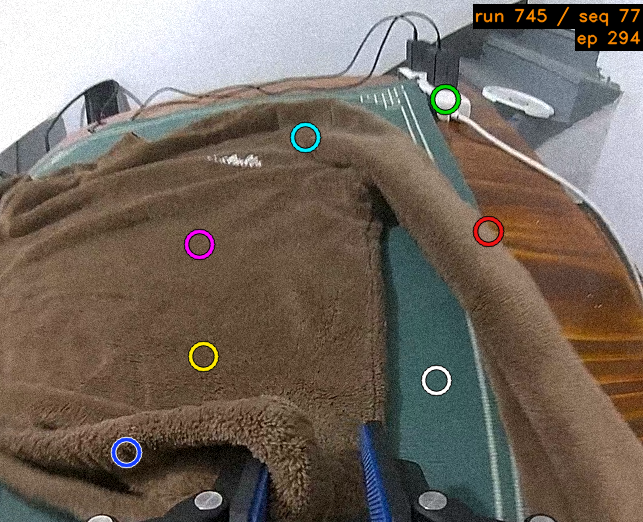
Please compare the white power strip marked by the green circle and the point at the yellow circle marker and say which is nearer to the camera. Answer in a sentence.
Looking at the white power strip marked by the green circle and the point at the yellow circle marker, the camera sits closer to the point at the yellow circle marker.

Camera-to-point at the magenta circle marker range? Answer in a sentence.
Judging by eye, the point at the magenta circle marker is 27.4 cm from the camera.

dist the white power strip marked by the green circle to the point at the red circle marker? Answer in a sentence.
Taking depth into account, the white power strip marked by the green circle and the point at the red circle marker are 37.3 cm apart.

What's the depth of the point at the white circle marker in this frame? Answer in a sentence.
The picture puts the point at the white circle marker at a depth of 19.1 cm.

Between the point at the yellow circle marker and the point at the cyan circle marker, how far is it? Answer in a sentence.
The estimated distance from the point at the yellow circle marker to the point at the cyan circle marker is 25.7 cm.

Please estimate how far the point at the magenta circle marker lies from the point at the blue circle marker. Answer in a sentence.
The direct distance between the point at the magenta circle marker and the point at the blue circle marker works out to 18.1 cm.

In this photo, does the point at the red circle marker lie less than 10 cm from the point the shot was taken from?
No

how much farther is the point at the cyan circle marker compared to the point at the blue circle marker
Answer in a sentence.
From the viewpoint, the point at the cyan circle marker is farther than the point at the blue circle marker by approximately 25.4 cm.

